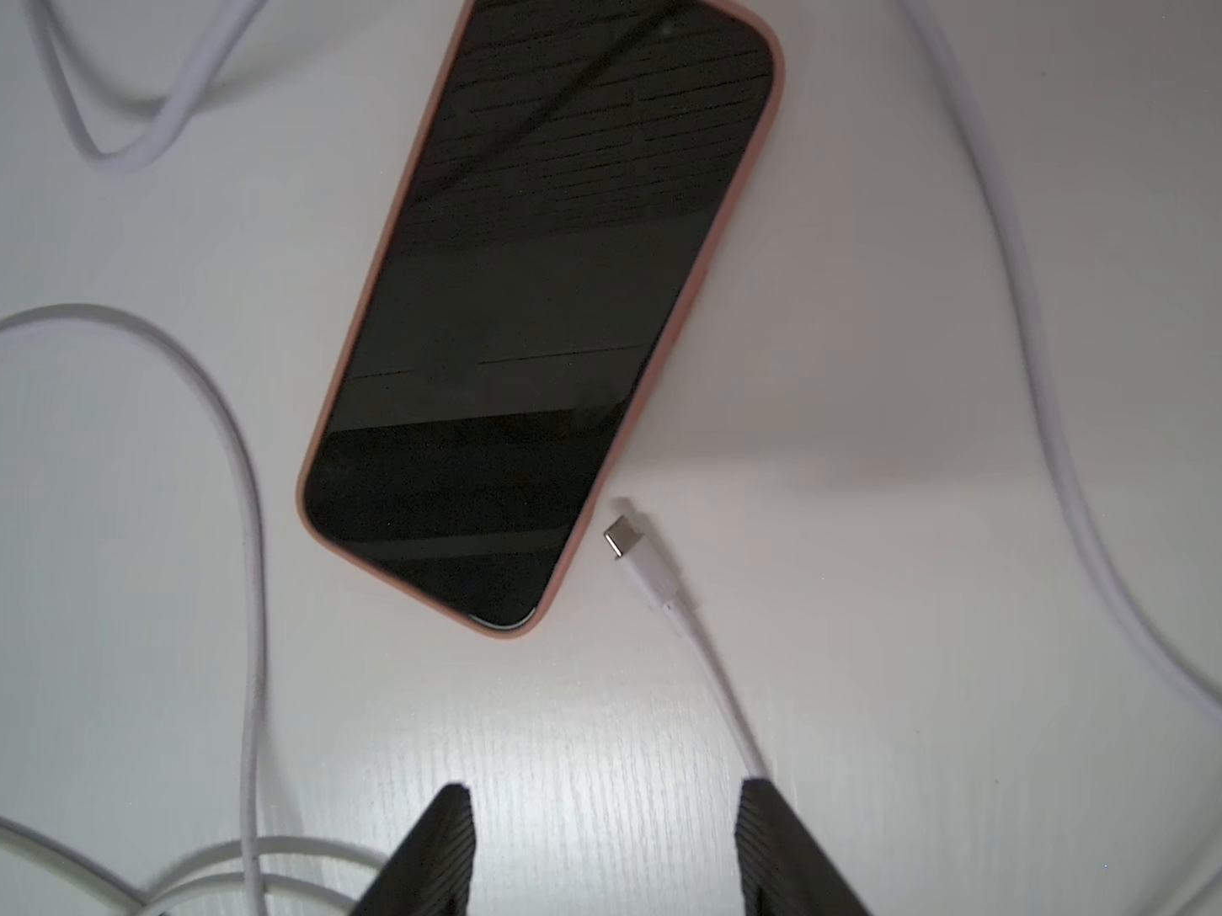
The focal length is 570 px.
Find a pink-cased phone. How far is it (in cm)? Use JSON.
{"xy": [529, 306], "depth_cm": 14.2}
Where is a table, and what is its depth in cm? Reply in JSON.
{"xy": [965, 350], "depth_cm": 14.0}
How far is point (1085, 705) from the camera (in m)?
0.146
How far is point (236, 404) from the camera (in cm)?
16.4
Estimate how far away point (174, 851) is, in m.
0.184
